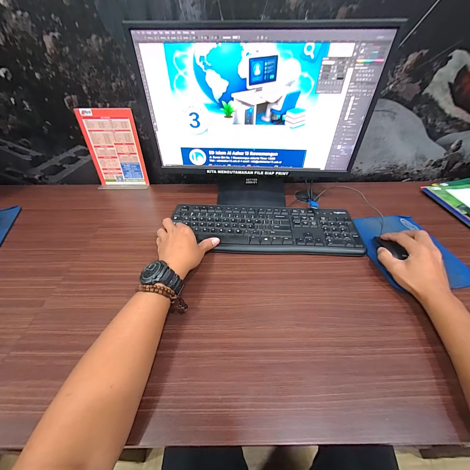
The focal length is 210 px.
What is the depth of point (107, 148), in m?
0.595
